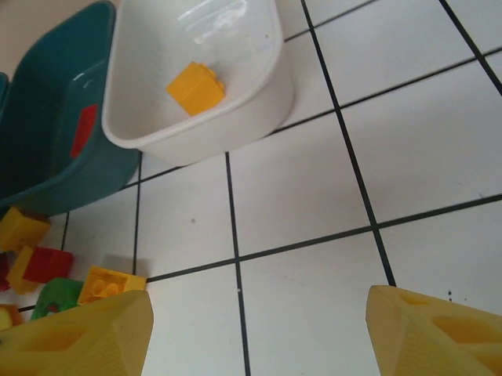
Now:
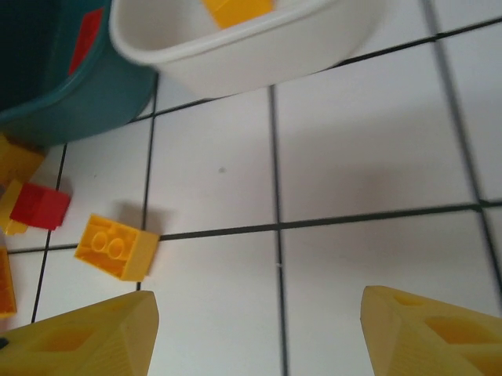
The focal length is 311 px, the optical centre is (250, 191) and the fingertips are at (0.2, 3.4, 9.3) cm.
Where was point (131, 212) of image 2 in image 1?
[124, 261]
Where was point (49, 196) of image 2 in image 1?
[56, 256]
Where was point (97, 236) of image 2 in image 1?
[96, 284]
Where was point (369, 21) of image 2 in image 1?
[288, 102]
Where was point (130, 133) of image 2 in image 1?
[121, 198]
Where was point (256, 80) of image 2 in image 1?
[215, 149]
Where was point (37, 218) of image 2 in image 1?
[45, 276]
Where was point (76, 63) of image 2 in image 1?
[77, 147]
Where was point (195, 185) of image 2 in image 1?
[173, 234]
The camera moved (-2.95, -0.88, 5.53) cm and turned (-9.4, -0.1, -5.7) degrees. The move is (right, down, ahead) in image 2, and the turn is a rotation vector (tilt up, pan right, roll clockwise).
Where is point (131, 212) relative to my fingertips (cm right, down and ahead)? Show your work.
Same point in image 1: (124, 261)
Lens distortion: small, but the parallax is too slight for a reliable depth
Depth ≈ 22.7 cm
Right of the camera = (x - centre x) × depth / focal length = (131 - 250) × 22.7 / 311 = -8.7 cm
Down from the camera = (y - centre y) × depth / focal length = (212 - 191) × 22.7 / 311 = 1.5 cm
Offset = (right, down, depth) - fingertips = (-8.7, 1.5, 22.7) - (0.2, 3.4, 9.3) = (-8.9, -1.9, 13.4) cm
If I closed now, would that point be between the fingertips? no
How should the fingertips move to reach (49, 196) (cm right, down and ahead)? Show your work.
Same point in image 1: (56, 256)
Lens distortion: small, but the parallax is too slight for a reliable depth
Depth ≈ 24.0 cm
Right of the camera ≈ -15.7 cm
Down from the camera ≈ 0.4 cm
Offset = (right, down, depth) - fingertips = (-15.7, 0.4, 24.0) - (0.2, 3.4, 9.3) = (-15.9, -3.0, 14.7) cm
If I closed now, would that point be between the fingertips? no
